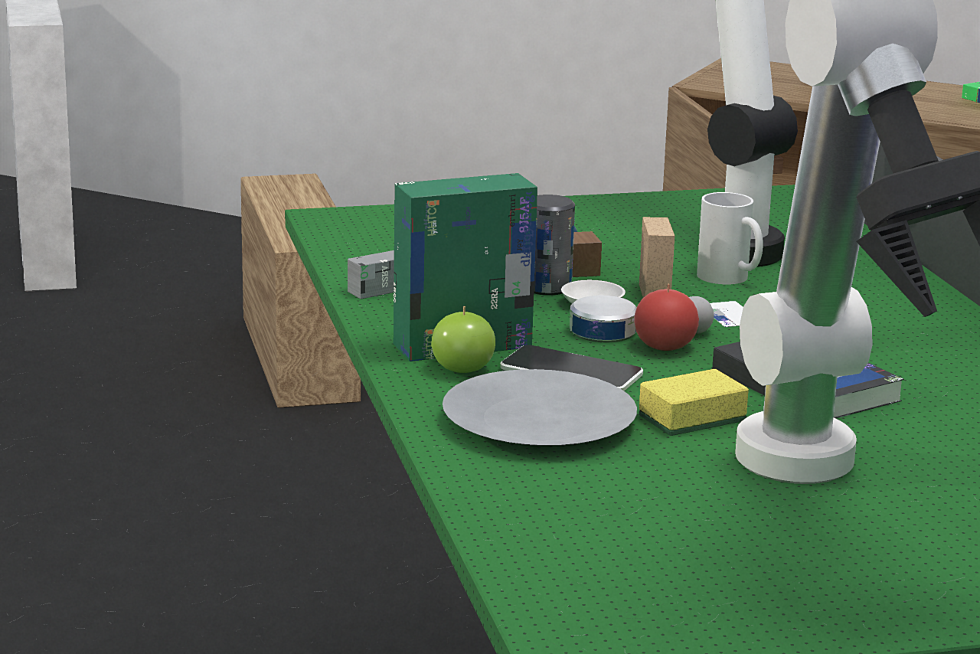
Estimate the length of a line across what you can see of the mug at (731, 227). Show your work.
Actual span ≈ 12.8 cm
Edge pixels: (728, 283), (734, 193)
Apparent span = √((734 − 728)² + (283 − 193)²) = 90 px
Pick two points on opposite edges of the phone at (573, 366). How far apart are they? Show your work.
Actual span ≈ 16.3 cm
Edge pixels: (509, 356), (638, 378)
Apparent span = √((638 − 509)² + (378 − 356)²) = 131 px
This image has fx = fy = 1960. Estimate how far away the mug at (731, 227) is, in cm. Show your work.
Distance = focal length × actual span / apparent span = 1960 × 12.8 / 90 = 278.8 cm
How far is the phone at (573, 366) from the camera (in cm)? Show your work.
Distance = focal length × actual span / apparent span = 1960 × 16.3 / 131 = 243.9 cm
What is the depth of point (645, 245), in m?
2.578
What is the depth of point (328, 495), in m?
4.102
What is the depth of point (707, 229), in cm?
264.9
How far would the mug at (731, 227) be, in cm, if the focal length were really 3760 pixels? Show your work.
Distance = focal length × actual span / apparent span = 3760 × 12.8 / 90 = 534.8 cm
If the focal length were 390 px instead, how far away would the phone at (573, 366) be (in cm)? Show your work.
Distance = focal length × actual span / apparent span = 390 × 16.3 / 131 = 48.5 cm
